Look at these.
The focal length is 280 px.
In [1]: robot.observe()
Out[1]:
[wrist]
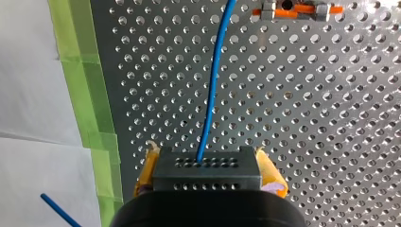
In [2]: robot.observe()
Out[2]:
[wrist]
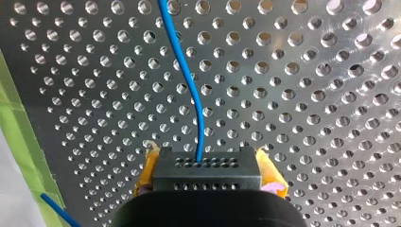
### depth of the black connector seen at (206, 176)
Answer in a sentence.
From where the picture was taken, the black connector seen at (206, 176) is about 4.1 in away.

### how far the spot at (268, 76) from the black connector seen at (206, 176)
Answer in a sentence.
In the real scene, the spot at (268, 76) and the black connector seen at (206, 176) are separated by 4.8 in, point to point.

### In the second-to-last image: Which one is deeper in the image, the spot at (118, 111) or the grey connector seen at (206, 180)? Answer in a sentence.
Ranking the grey connector seen at (206, 180) and the spot at (118, 111) by depth, the farther comes out as the spot at (118, 111).

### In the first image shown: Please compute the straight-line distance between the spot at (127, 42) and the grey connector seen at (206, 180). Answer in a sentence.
The distance of the spot at (127, 42) from the grey connector seen at (206, 180) is about 10.1 in.

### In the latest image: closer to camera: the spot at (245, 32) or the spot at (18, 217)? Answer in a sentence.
When the spot at (245, 32) and the spot at (18, 217) are compared by distance to the camera, the closer is the spot at (245, 32).

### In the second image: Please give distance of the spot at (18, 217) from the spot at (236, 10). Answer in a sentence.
A straight line from the spot at (18, 217) to the spot at (236, 10) would be 16.5 in long.

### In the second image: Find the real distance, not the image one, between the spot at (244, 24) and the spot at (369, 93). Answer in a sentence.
The segment joining the spot at (244, 24) and the spot at (369, 93) has a length of 3.8 in.

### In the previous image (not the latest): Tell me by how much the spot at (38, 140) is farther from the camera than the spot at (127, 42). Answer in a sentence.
Along the viewing axis, the spot at (38, 140) lies beyond the spot at (127, 42) by 3.3 in.

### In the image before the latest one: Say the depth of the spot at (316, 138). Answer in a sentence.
The spot at (316, 138) is at a depth of 13.0 in.

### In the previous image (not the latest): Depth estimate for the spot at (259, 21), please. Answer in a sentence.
The estimated depth of the spot at (259, 21) from the camera is 11.2 in.

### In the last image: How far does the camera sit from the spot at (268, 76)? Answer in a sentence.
In camera coordinates, the spot at (268, 76) has a depth of 8.0 in.

